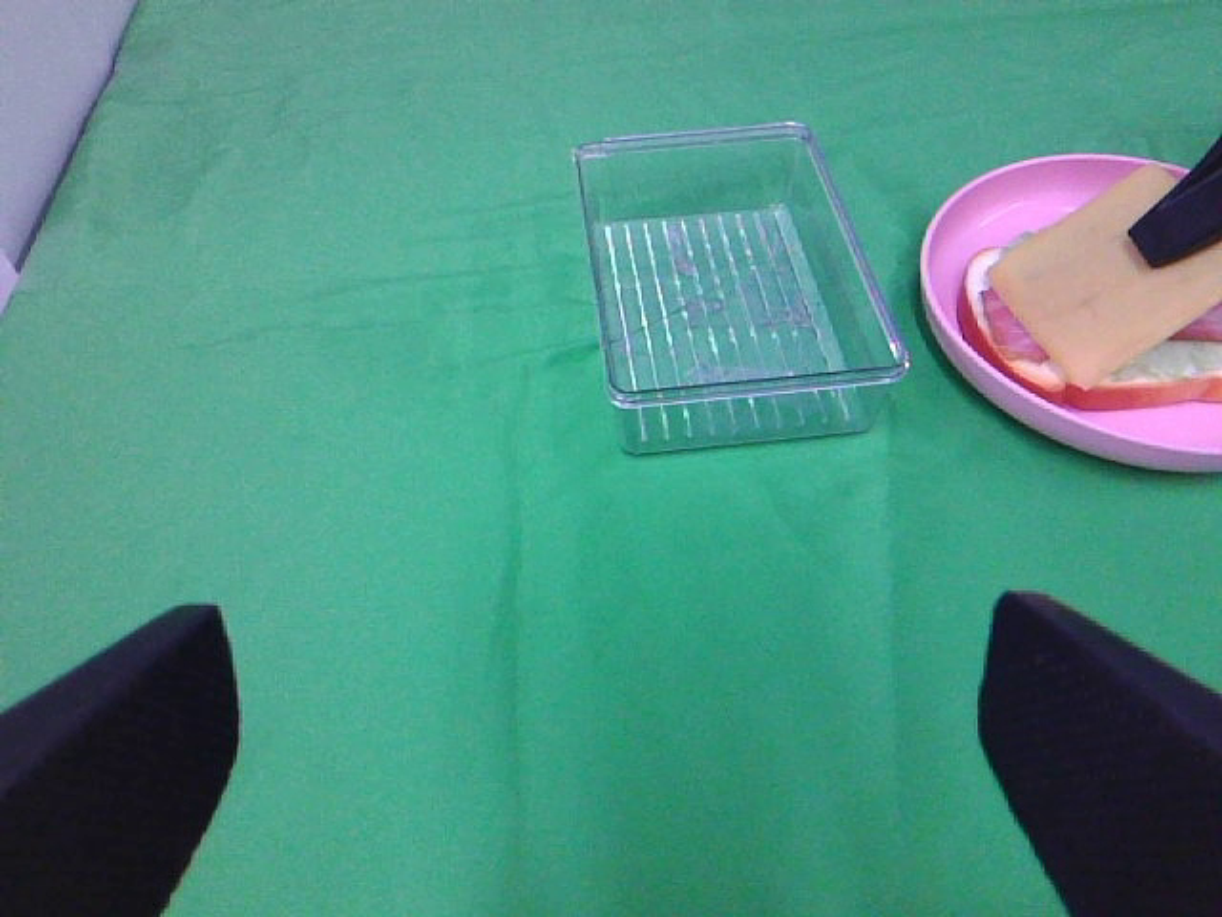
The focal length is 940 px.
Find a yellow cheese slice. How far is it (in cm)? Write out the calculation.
Location: (1075, 281)
Edges: (1072, 212), (1159, 343)
Size in pixels = √((1159 − 1072)² + (343 − 212)²) = 157 px
Real size ≈ 7.7 cm
Depth = focal length × real size / size in pixels = 940 × 7.7 / 157 = 46.1 cm
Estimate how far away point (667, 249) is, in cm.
53.8
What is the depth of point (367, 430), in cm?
45.8
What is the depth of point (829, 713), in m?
0.365
